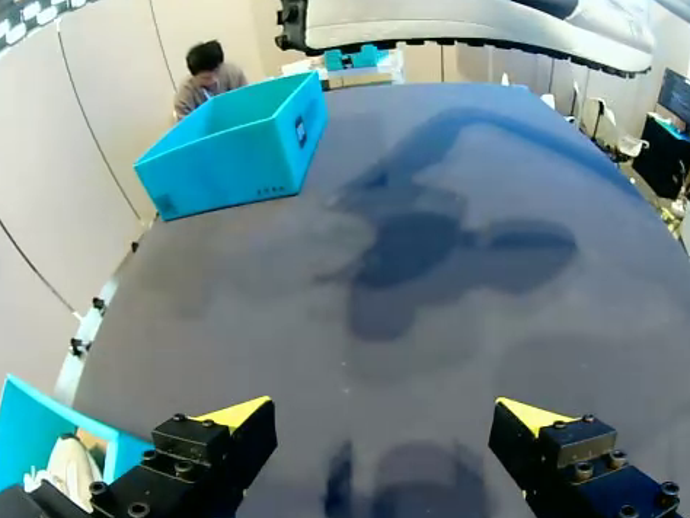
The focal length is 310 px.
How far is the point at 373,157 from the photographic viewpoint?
1.788 feet

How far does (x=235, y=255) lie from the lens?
42.4 centimetres

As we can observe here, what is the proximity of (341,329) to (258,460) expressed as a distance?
227 millimetres

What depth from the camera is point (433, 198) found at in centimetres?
43.0

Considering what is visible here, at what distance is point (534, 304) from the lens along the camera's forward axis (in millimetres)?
278

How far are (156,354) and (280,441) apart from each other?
0.211m

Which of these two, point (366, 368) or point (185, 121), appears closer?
point (366, 368)

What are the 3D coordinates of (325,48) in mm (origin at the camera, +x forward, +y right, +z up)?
(119, -12, 98)

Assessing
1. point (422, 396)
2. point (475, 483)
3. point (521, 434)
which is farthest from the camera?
point (422, 396)

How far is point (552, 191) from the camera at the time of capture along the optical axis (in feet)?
1.330

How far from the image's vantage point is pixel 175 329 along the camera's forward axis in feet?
1.150

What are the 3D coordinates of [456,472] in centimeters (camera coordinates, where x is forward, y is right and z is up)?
(18.9, 8.4, -16.8)

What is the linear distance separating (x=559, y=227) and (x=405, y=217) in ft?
0.722

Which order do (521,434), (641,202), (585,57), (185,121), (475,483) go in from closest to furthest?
(521,434) < (585,57) < (475,483) < (641,202) < (185,121)

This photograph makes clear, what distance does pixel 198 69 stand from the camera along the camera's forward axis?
1.366 metres

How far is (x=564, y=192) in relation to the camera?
1.310ft

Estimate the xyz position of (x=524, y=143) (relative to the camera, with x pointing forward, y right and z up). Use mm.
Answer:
(524, 358, 249)

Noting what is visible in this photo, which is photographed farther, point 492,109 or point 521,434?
point 492,109

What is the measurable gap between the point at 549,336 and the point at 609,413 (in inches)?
4.11

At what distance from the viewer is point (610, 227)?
1.085 feet

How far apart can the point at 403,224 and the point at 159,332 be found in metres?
0.361

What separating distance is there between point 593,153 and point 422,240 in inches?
19.46

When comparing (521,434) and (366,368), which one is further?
(366,368)
